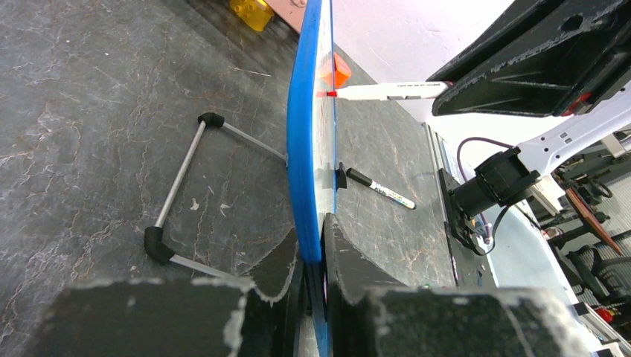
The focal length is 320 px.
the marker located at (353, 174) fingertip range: 11.1 in
